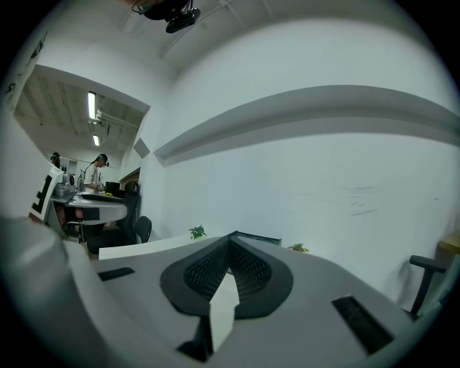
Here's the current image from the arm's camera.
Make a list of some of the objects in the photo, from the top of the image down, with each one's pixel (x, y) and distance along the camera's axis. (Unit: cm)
- green potted plant: [198, 232], 54.6 cm
- green potted plant: [297, 247], 34.4 cm

